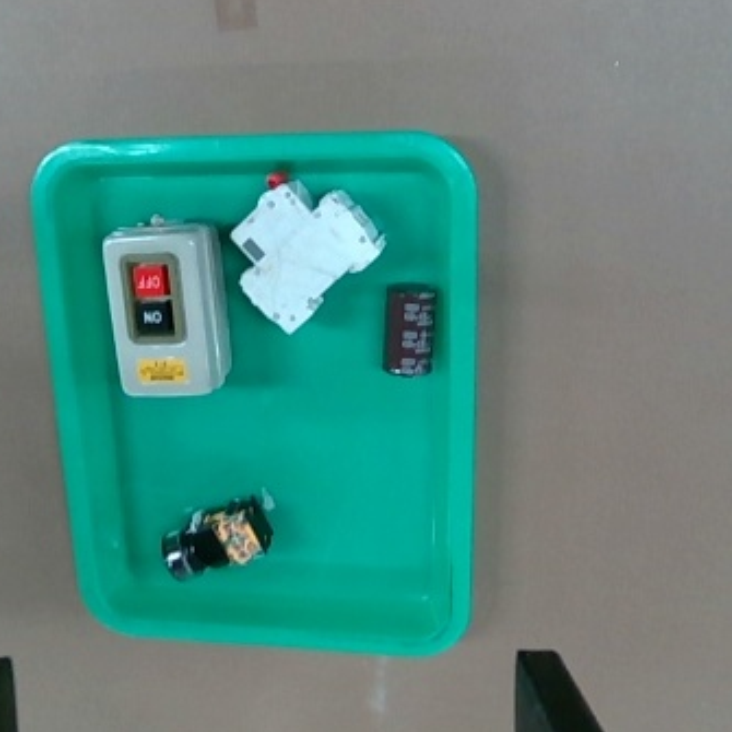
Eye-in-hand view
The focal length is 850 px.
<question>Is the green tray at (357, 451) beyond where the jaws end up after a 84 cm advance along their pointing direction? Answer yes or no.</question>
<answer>No.</answer>
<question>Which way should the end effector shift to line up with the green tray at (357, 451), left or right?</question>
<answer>Relative to my fingers, the green tray at (357, 451) is on my right.</answer>
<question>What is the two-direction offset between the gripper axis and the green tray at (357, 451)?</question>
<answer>In gripper coordinates, pointing the fingers straight at the green tray at (357, 451) calls for a shift of 3.1 cm to the right and 3.6 cm down.</answer>
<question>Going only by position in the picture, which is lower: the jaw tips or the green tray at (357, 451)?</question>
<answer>The jaw tips are lower in the picture.</answer>
